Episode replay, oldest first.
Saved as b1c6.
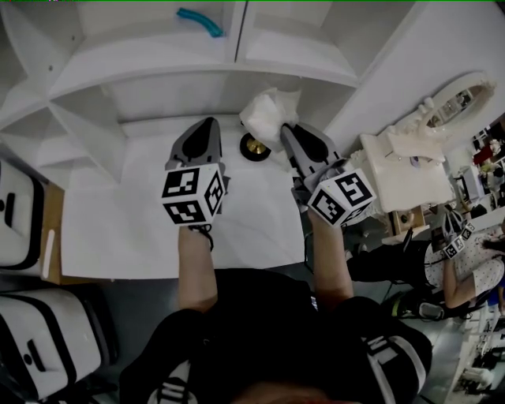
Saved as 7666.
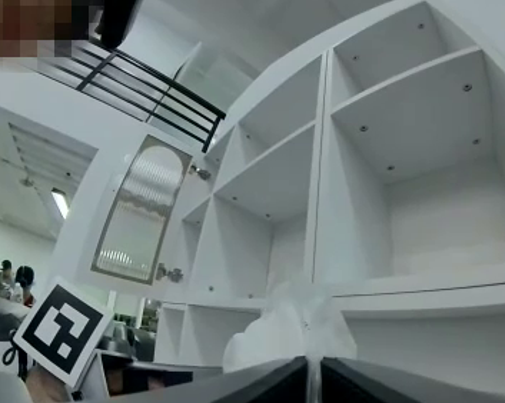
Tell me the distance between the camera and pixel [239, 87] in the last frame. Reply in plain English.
Looking through the camera, pixel [239, 87] in the last frame is about 3.891 m away.

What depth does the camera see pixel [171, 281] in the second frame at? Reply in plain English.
The range from the camera to pixel [171, 281] in the second frame is 0.812 m.

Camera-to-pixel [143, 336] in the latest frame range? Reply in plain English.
The estimated depth of pixel [143, 336] in the latest frame from the camera is 1.056 m.

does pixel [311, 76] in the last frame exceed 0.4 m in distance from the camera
Yes

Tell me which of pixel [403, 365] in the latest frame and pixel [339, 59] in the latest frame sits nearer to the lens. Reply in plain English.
Of pixel [403, 365] in the latest frame and pixel [339, 59] in the latest frame, the camera is closer to pixel [403, 365] in the latest frame.

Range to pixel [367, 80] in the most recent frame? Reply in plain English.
As far as I can tell, pixel [367, 80] in the most recent frame is 0.566 m from the camera.

